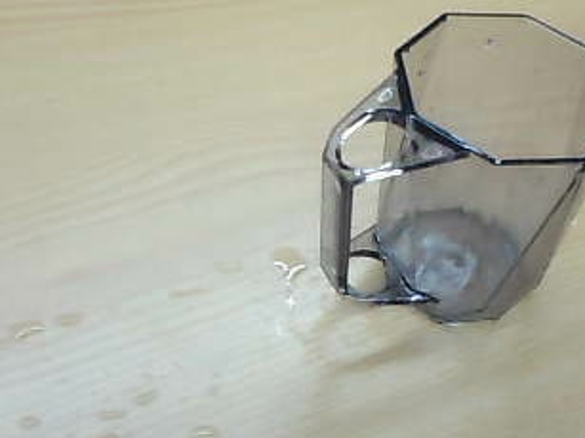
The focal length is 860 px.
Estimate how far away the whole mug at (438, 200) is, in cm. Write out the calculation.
Physical size ≈ 12.8 cm
Edge pixels: (385, 301), (534, 20)
Size in the image = √((534 − 385)² + (301 − 20)²) = 318 px
Depth = focal length × physical size / size in the image = 860 × 12.8 / 318 = 34.6 cm
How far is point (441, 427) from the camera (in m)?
0.319
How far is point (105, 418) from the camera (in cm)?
30.3
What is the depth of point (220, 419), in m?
0.308
